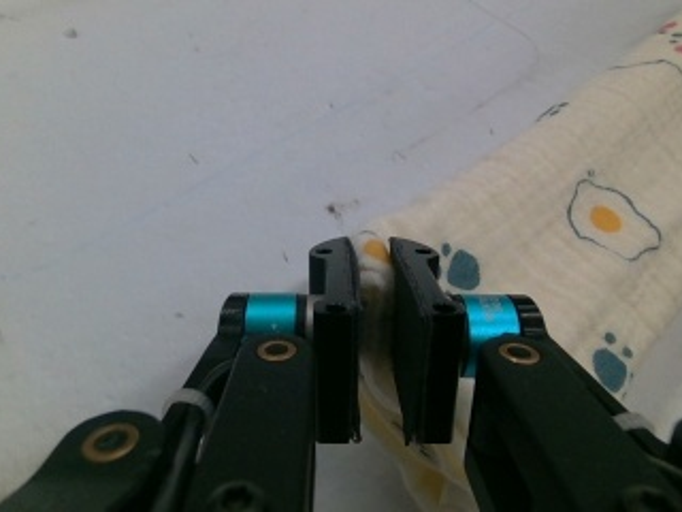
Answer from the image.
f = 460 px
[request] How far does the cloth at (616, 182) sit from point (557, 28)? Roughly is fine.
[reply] 14 centimeters
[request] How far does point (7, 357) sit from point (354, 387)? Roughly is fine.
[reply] 11 centimeters
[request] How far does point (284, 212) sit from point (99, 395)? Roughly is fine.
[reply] 8 centimeters
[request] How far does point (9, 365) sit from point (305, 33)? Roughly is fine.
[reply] 19 centimeters
